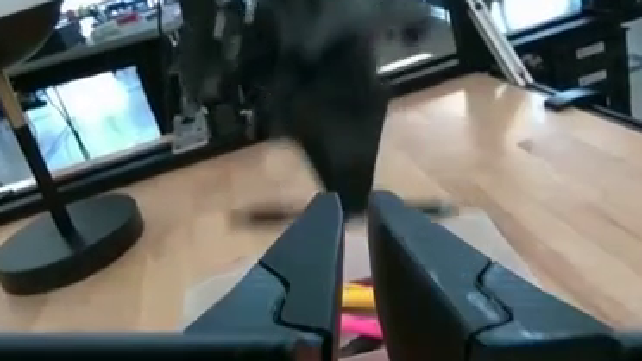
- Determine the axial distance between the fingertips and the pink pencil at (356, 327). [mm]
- roughly 185 millimeters
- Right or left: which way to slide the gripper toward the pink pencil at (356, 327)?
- right
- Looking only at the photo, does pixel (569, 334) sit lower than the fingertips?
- yes
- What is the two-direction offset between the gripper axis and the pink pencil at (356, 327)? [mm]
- 26 millimeters to the right and 190 millimeters down
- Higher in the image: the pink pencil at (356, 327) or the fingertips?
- the fingertips
